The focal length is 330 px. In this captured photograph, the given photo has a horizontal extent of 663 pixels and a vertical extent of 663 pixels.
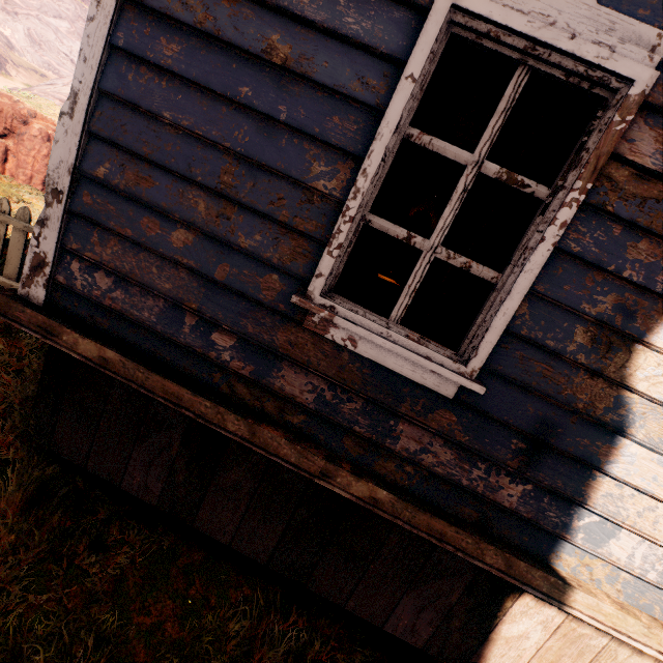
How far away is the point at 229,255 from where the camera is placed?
1.77 m

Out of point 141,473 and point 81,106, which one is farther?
point 141,473

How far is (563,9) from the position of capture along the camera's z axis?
1342mm

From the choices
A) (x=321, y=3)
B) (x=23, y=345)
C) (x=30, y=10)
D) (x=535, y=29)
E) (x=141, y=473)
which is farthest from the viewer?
(x=30, y=10)

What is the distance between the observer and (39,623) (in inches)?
63.9

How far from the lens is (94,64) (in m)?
1.66

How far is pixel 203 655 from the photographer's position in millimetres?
1716

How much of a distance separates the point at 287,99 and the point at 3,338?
3.72m

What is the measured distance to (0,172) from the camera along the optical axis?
29.3 ft

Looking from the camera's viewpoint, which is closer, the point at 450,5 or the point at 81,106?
the point at 450,5

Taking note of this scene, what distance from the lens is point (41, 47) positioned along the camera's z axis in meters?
48.2

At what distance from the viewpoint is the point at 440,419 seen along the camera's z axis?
175 cm

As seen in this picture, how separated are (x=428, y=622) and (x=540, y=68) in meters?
3.10

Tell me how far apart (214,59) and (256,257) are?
3.11 feet

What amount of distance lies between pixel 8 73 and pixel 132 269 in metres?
59.2

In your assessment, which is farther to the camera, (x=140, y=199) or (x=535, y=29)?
(x=140, y=199)

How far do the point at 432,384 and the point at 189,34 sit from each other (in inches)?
82.0

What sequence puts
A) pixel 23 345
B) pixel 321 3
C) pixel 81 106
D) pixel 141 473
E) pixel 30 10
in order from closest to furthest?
pixel 321 3, pixel 81 106, pixel 141 473, pixel 23 345, pixel 30 10

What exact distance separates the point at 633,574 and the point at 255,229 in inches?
106

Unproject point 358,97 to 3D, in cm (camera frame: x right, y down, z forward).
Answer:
(13, -108, 153)

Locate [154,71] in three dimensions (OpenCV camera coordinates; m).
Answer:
(-0.88, -1.30, 1.66)

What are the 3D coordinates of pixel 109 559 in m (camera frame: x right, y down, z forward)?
(-1.34, 1.38, 2.00)

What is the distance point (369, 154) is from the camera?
1.53 metres
